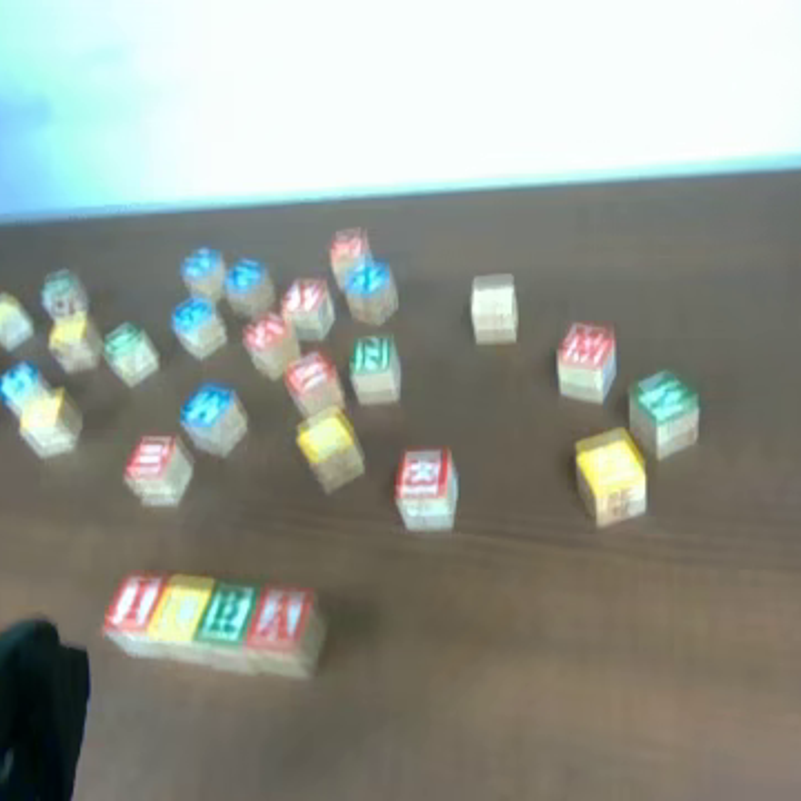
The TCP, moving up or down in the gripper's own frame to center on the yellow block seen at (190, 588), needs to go 19 cm down.
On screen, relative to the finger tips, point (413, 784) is lower.
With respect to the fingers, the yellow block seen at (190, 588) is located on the left.
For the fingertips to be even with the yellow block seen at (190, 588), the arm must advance 25 cm.
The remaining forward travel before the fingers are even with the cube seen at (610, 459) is 28 cm.
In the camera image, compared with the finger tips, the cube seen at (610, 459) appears higher.
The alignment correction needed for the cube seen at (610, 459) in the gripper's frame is 11 cm to the right and 13 cm down.
